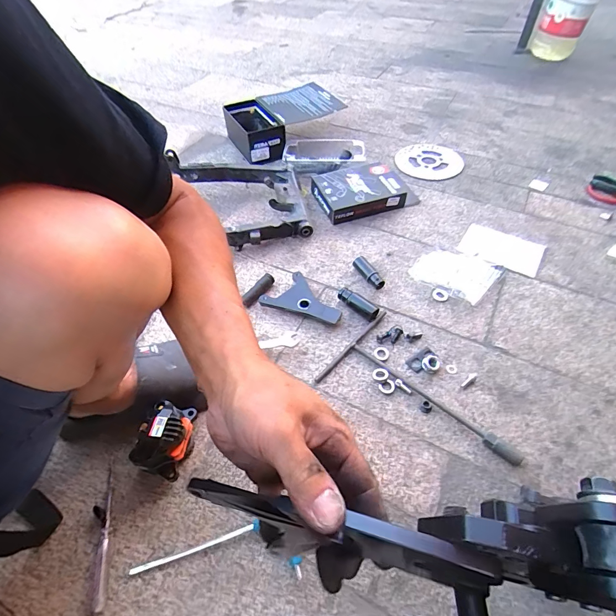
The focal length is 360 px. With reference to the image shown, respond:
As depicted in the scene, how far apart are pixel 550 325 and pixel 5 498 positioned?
30.26 inches

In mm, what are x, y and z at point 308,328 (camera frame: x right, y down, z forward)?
(1, 36, 630)

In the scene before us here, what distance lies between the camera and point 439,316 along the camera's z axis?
2.085 feet

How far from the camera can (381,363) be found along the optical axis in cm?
58.0

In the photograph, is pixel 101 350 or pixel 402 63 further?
pixel 402 63

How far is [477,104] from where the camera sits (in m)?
1.111

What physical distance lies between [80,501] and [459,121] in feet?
4.034

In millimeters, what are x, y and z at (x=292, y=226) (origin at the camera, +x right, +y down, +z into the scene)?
(-32, -167, 742)

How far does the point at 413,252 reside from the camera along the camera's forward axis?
0.736 metres

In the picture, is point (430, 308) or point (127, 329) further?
point (430, 308)

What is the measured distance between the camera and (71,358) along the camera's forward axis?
221mm

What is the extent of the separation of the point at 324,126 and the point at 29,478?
1051mm

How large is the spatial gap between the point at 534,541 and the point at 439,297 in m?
0.526

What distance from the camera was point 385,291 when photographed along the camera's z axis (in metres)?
0.668

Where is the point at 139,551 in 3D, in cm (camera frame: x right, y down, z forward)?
(-20.2, 29.2, 43.3)

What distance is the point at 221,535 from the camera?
0.440 metres

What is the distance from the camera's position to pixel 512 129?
101.5cm

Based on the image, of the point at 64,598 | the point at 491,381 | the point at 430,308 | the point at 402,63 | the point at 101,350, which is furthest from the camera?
the point at 402,63

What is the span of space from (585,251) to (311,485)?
805mm

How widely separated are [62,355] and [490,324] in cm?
61.9

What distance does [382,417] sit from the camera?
531mm

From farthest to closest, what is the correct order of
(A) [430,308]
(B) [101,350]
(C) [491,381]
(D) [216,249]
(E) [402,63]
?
(E) [402,63]
(A) [430,308]
(C) [491,381]
(D) [216,249]
(B) [101,350]

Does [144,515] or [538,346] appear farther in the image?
[538,346]
